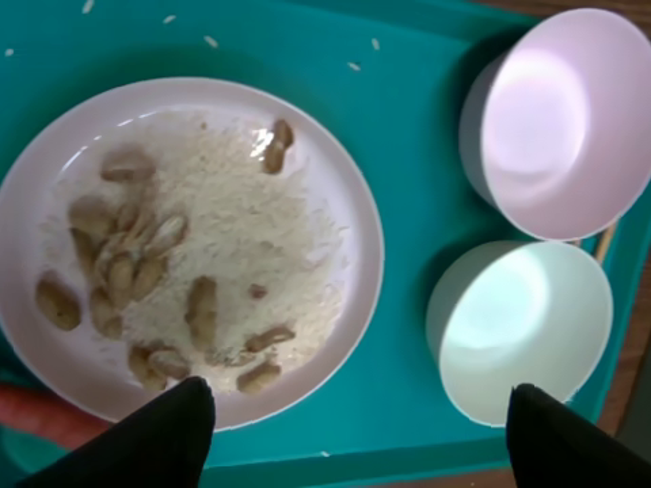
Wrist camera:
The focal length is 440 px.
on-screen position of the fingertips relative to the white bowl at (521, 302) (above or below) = below
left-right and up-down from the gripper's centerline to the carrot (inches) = left: 6; down: 3
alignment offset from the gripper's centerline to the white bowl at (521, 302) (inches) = right: 4; down: 4
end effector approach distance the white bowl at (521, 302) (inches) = 7
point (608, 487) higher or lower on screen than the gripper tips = lower
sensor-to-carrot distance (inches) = 8
